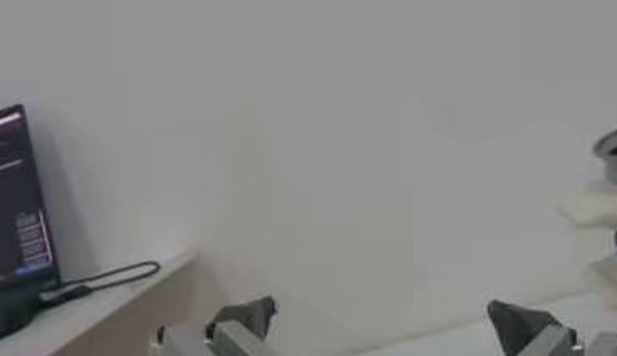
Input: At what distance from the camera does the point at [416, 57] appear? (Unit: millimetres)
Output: about 705 millimetres
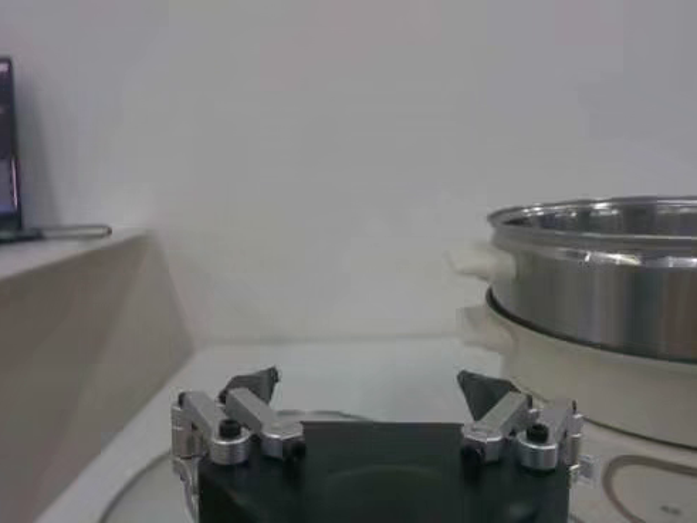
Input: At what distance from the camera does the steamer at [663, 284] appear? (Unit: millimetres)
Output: about 278 millimetres
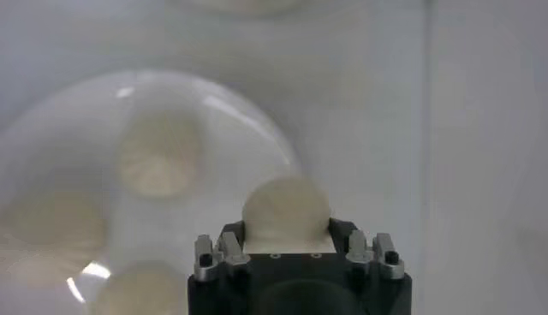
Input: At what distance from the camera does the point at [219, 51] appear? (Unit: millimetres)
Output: about 327 millimetres
